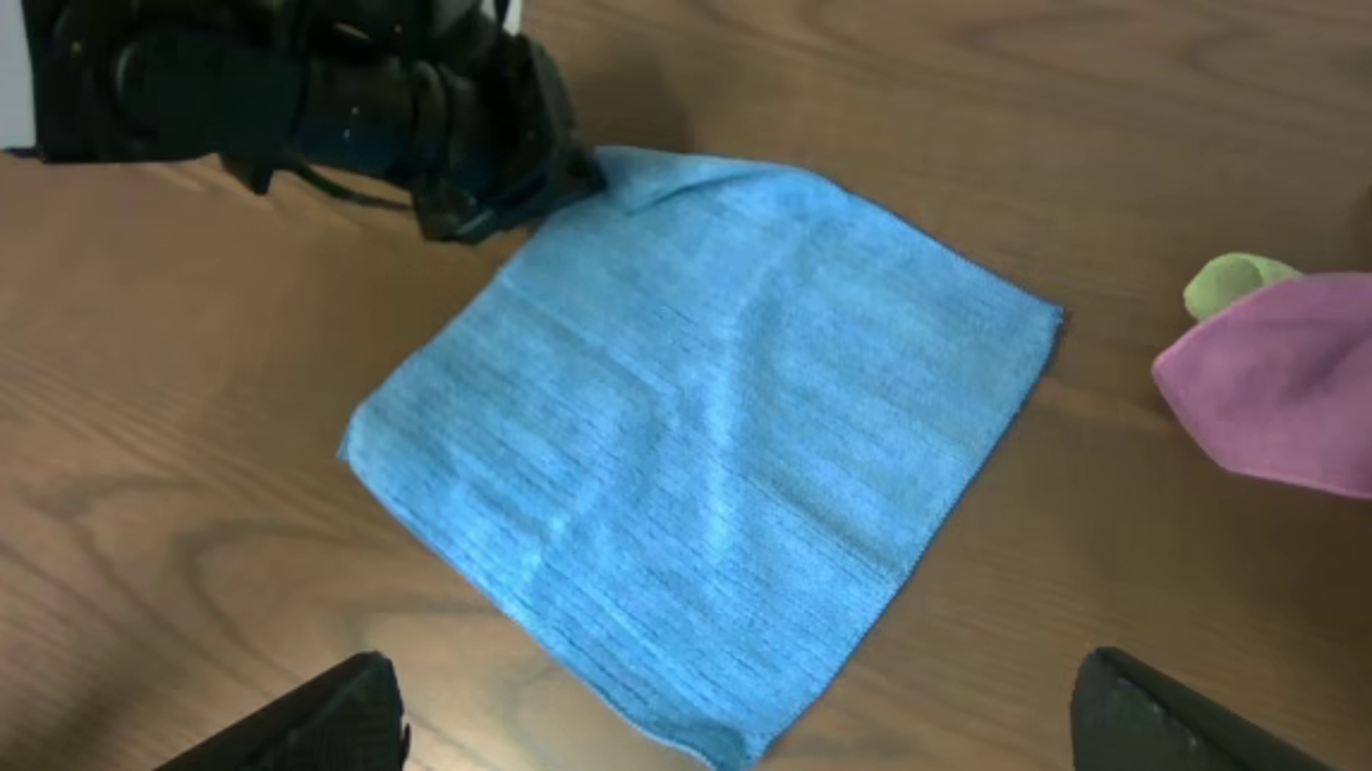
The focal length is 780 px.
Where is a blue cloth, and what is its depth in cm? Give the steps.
Pixel: (676, 441)
Opposite edges: (524, 626), (885, 211)
Span in pixels = √((885 - 524)² + (626 - 211)²) = 550 px
True span ≈ 30.4 cm
Depth = focal length × true span / span in pixels = 780 × 30.4 / 550 = 43.1 cm
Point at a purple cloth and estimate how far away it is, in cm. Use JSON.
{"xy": [1332, 384], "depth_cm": 34.6}
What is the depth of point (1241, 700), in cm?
34.3
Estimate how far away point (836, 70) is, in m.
0.496
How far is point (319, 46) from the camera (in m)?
0.288
